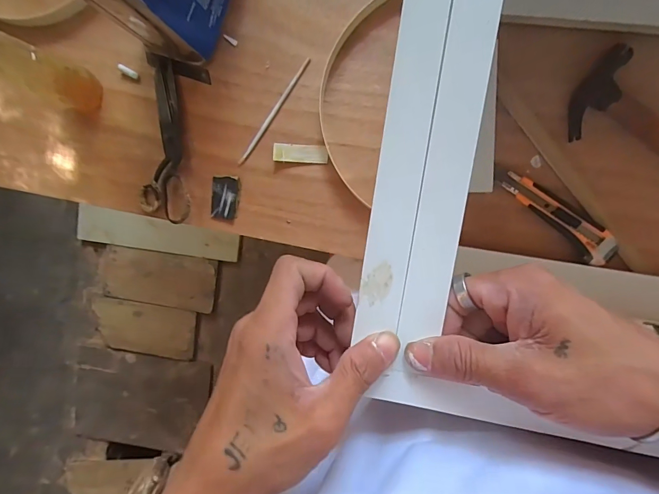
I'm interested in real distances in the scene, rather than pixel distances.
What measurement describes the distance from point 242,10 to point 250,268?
881 millimetres

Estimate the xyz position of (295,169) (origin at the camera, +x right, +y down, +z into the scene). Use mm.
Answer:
(-46, -104, 512)

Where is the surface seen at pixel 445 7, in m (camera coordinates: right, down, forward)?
(0.056, -0.116, 0.185)

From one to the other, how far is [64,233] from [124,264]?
229mm

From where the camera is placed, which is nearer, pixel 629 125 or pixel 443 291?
pixel 443 291

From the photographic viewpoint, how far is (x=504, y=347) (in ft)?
0.573

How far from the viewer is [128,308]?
1323mm

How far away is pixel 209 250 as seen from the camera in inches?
48.96

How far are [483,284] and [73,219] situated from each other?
4.678ft

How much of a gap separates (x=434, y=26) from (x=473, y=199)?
0.315 metres

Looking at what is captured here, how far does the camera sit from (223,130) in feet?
1.703

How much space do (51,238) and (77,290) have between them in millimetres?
195

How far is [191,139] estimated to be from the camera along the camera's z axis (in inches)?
20.67

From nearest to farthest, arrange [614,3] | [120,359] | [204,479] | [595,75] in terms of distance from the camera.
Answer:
[204,479] → [595,75] → [614,3] → [120,359]

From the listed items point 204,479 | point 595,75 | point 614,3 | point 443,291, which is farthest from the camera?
point 614,3

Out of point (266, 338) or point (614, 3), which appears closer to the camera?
point (266, 338)

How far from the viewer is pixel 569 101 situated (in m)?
0.449

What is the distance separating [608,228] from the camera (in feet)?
1.520

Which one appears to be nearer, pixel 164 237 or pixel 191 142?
pixel 191 142

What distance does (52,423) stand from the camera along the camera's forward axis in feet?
4.564

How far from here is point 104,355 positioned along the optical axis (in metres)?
1.329

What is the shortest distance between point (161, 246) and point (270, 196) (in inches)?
33.01

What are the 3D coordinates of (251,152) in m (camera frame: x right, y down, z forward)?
(-0.104, -0.126, 0.516)
